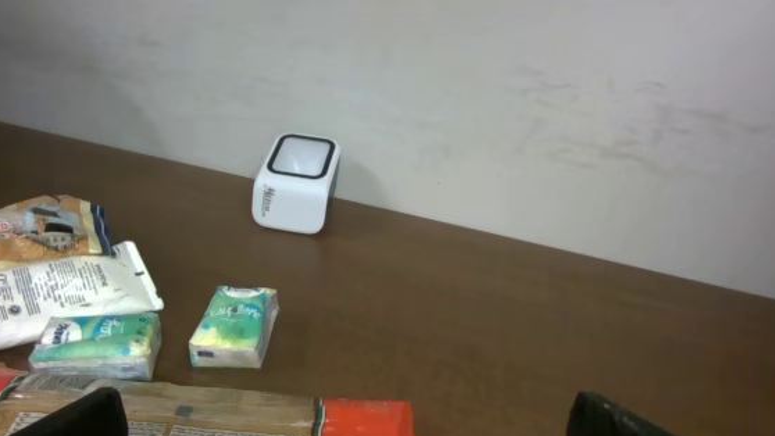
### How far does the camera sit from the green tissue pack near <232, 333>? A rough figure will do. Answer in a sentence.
The green tissue pack near <232, 333> appears at a camera distance of 13 inches.

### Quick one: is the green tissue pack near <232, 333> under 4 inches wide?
yes

